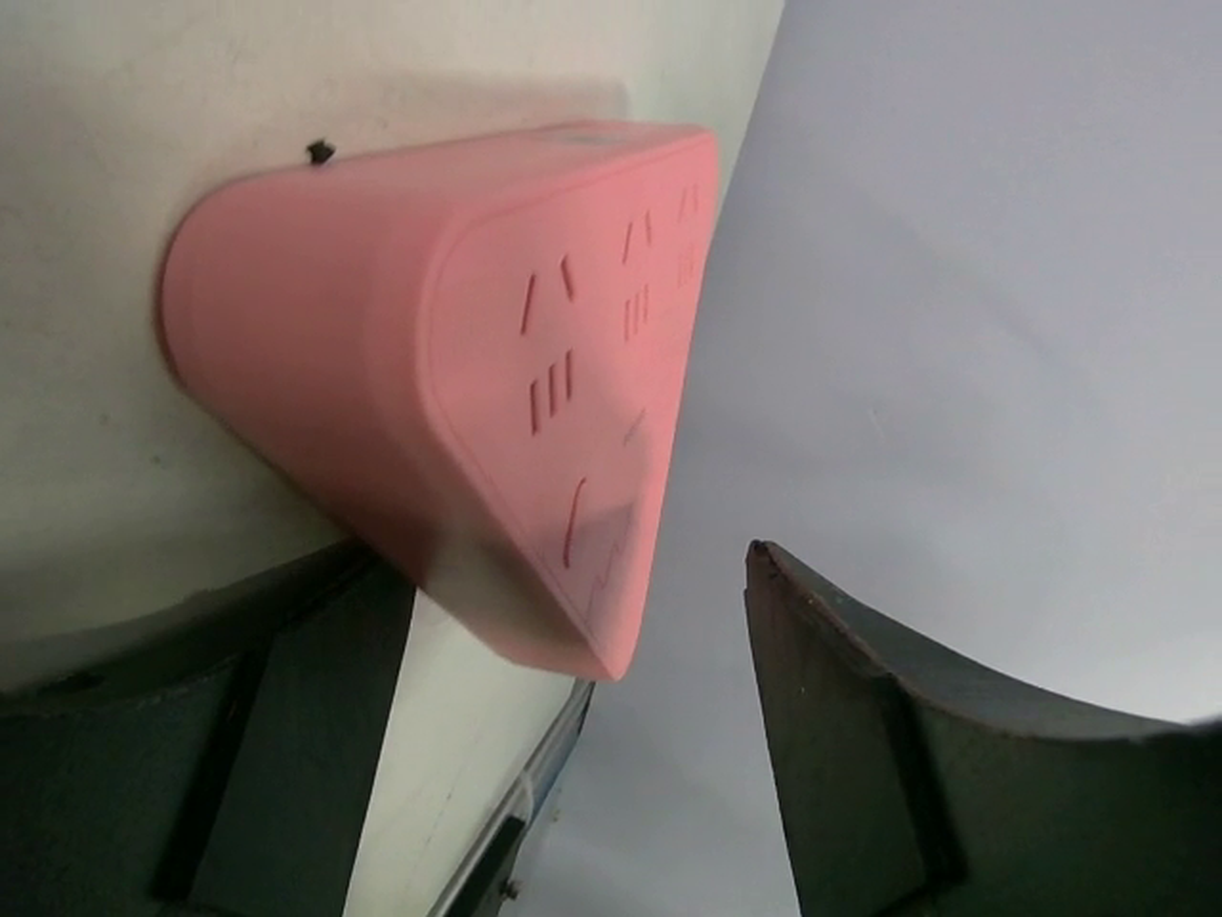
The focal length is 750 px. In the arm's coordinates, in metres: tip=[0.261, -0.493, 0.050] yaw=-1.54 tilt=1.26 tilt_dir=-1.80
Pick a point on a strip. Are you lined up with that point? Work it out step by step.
Strip: at (478, 363)
Going straight down, the gripper lands at: (578, 552)
Offset right in the picture ≈ -0.007 m
Offset up in the picture ≈ 0.075 m
Picture right, in the arm's axes = (cos(yaw), sin(yaw)) = (cos(-1.54), sin(-1.54)) = (0.031, -1.000)
Picture up, in the arm's axes = (-sin(yaw), cos(yaw)) = (1.000, 0.031)
Move = offset right · picture right + offset up · picture up = -0.007 · (0.031, -1.000) + 0.075 · (1.000, 0.031) = (0.075, 0.009) m
New position = tip + move = (0.261, -0.493) + (0.075, 0.009) = (0.336, -0.484) m
Length of the move = √(0.075² + 0.009²) = 0.076 m
Lined up (within 0.02 m)? 0.076 ≥ 0.02, so no
